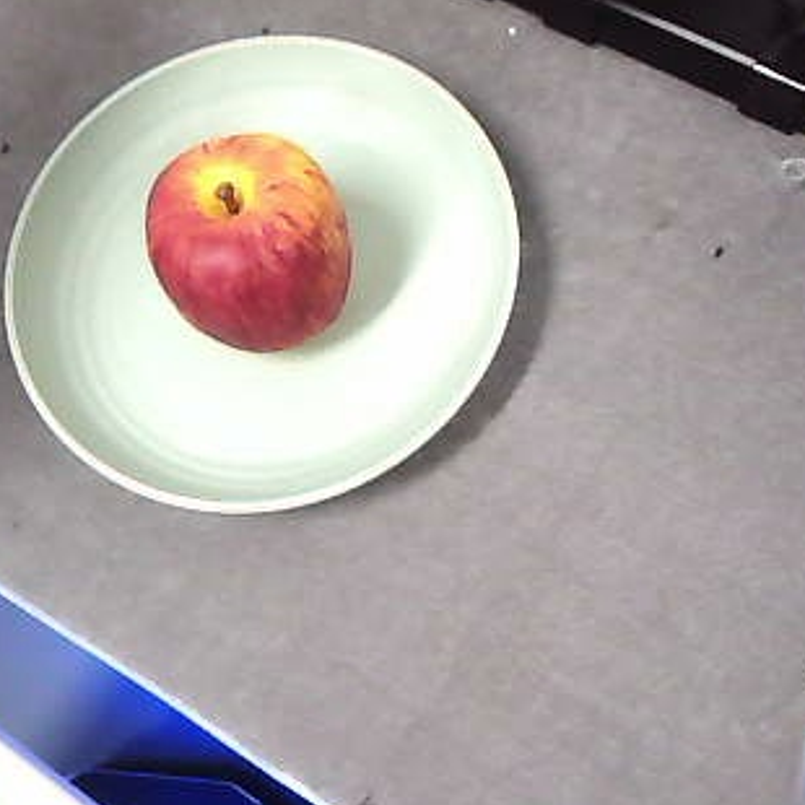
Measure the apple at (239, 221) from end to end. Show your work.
Real size ≈ 7.5 cm
Edge pixels: (200, 143), (299, 340)
Size in pixels = √((299 − 200)² + (340 − 143)²) = 220 px
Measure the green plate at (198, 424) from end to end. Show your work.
Real size ≈ 19.6 cm
Edge pixels: (6, 273), (515, 273)
Size in pixels = 515 − 6 = 509 px
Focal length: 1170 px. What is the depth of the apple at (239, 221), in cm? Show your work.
Distance from the camera = focal length × real size / size in pixels = 1170 × 7.5 / 220 = 39.9 cm
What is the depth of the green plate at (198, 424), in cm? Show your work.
Distance from the camera = focal length × real size / size in pixels = 1170 × 19.6 / 509 = 45.1 cm
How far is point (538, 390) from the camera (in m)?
0.442
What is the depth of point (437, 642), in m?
0.420
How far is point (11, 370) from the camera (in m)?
0.469
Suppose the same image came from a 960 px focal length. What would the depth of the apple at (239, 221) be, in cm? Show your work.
Distance from the camera = focal length × real size / size in pixels = 960 × 7.5 / 220 = 32.7 cm
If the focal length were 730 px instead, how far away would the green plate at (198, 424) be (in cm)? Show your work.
Distance from the camera = focal length × real size / size in pixels = 730 × 19.6 / 509 = 28.1 cm
